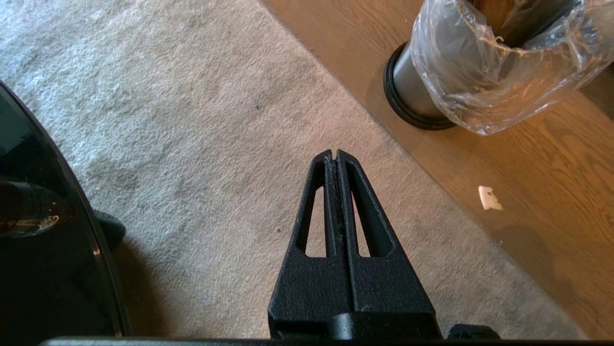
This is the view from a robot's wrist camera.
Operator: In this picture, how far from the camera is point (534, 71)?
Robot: The distance from the camera to point (534, 71) is 44.6 cm.
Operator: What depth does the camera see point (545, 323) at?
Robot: The distance from the camera to point (545, 323) comes out to 66.5 cm.
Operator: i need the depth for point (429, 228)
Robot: The depth of point (429, 228) is 69.2 cm.
